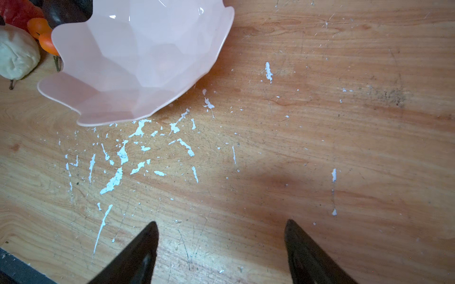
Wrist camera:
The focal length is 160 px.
Need to align with the pink scalloped fruit bowl near (x=137, y=61): what's my horizontal and vertical correction? No need to be exact.
Answer: Roughly 5 inches to the left and 3 inches up.
How far away along the pointing direction is the pink scalloped fruit bowl near (x=137, y=61) from the gripper fingertips? No need to be exact.
Answer: Approximately 9 inches.
